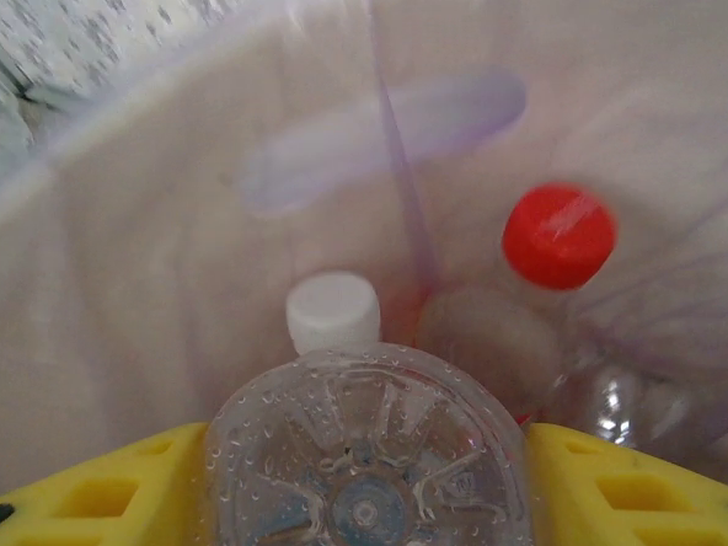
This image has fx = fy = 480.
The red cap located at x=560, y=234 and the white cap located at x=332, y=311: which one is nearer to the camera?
the red cap
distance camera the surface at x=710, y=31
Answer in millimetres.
approximately 111 millimetres
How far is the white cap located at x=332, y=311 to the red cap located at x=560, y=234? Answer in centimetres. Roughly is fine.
approximately 8 centimetres
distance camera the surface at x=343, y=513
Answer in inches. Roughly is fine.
approximately 3 inches
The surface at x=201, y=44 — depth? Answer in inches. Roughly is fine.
approximately 4 inches
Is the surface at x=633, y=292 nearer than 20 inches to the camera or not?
yes
